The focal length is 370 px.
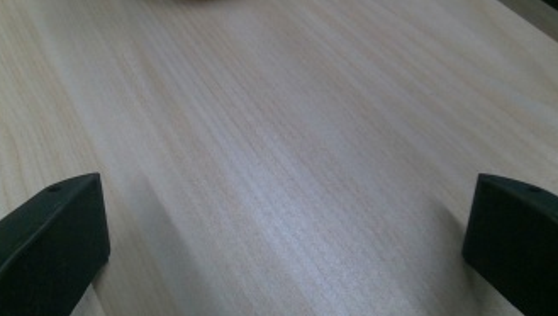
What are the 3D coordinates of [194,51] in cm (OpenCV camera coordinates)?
(-4.1, -5.1, 17.5)

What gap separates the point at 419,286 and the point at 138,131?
0.12 m

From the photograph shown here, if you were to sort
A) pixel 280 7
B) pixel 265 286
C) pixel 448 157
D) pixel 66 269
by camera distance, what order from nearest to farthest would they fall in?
pixel 66 269
pixel 265 286
pixel 448 157
pixel 280 7

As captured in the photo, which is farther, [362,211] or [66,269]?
[362,211]

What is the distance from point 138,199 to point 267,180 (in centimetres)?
5.1

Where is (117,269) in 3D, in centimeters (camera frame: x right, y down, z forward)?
(-5.7, 3.9, 12.5)

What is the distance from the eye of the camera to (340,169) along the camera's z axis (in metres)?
0.15

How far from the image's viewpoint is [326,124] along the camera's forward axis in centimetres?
16.0

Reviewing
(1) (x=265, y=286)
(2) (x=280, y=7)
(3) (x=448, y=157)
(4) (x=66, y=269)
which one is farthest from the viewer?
(2) (x=280, y=7)

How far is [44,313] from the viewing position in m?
0.07

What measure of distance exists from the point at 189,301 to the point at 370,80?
122mm

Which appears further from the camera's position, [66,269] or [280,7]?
[280,7]

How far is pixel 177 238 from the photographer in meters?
0.13

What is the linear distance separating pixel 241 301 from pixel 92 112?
0.10m

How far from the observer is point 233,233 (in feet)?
0.44

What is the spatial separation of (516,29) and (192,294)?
0.20 meters

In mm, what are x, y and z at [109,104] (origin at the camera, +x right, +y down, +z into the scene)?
(-75, -24, 158)

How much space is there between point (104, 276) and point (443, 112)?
5.98 inches

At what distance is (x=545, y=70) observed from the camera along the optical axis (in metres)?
0.18

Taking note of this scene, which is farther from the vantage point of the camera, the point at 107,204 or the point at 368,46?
the point at 368,46

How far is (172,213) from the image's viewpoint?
0.448 feet

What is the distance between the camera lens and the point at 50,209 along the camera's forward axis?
0.232ft

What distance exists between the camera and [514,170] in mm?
155
